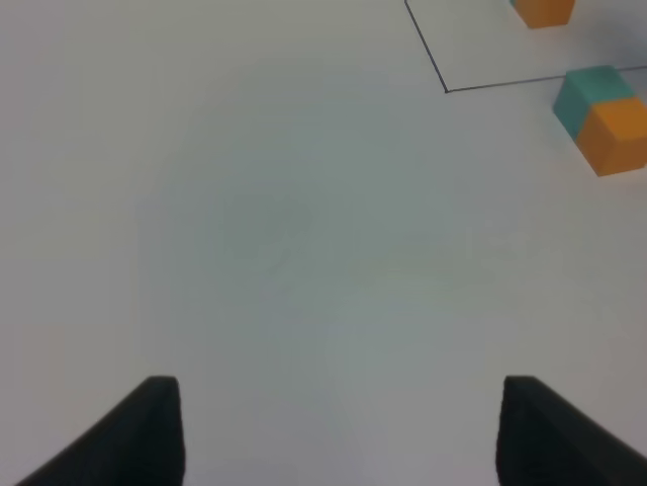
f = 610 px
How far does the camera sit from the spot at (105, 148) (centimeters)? ~48.9cm
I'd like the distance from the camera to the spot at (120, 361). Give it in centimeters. ~37.3cm
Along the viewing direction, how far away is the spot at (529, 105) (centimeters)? ~53.0cm
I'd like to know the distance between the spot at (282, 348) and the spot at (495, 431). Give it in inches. ~5.3in
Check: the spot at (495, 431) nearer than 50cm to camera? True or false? True
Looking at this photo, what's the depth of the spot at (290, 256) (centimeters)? ~42.6cm
